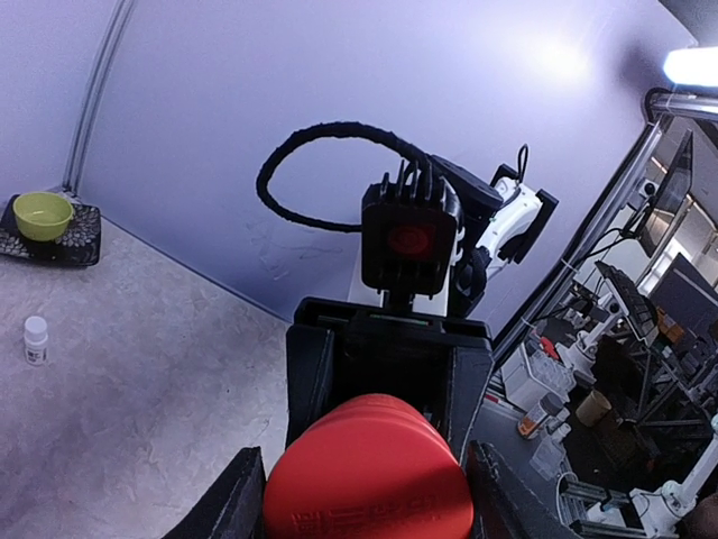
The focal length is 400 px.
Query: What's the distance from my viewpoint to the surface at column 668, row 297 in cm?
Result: 322.2
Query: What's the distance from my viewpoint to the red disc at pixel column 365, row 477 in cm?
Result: 8.0
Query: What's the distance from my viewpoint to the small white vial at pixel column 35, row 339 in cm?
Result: 35.4
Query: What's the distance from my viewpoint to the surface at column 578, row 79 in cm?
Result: 58.2
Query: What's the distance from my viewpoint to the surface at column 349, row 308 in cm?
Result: 19.8
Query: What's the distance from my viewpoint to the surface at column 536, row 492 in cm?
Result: 63.4
